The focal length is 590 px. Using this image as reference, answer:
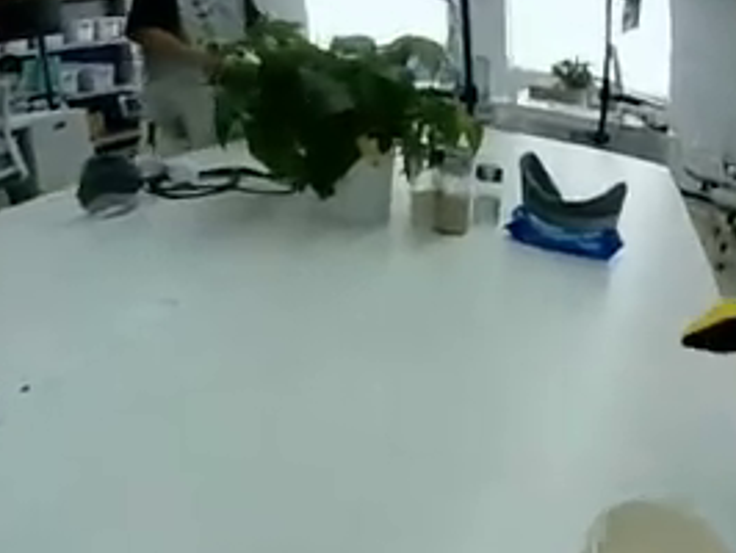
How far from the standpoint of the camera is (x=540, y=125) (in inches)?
135.48

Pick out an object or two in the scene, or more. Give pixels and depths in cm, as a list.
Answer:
- leafy green potted plant (325, 106): 72.9 cm
- large white tabletop (192, 394): 44.8 cm

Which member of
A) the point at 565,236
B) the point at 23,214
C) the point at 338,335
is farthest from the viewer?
the point at 23,214

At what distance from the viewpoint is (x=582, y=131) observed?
10.757 ft

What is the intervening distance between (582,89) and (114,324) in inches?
163.53

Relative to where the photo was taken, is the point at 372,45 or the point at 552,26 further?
the point at 552,26

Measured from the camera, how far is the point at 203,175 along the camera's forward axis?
3.687ft

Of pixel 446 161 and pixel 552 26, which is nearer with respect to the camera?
pixel 446 161

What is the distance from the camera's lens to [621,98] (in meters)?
2.845

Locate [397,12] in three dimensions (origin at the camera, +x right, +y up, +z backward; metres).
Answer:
(0.460, 2.658, -5.573)

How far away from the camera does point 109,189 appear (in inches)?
35.08

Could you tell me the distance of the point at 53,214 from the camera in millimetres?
935

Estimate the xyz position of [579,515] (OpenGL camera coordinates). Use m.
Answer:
(0.151, -0.146, -0.351)

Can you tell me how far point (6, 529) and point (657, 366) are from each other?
1.927 ft

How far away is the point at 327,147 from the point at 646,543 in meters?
0.670

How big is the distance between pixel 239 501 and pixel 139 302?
329mm

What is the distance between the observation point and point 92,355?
1.610ft

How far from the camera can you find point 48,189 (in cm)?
282.3
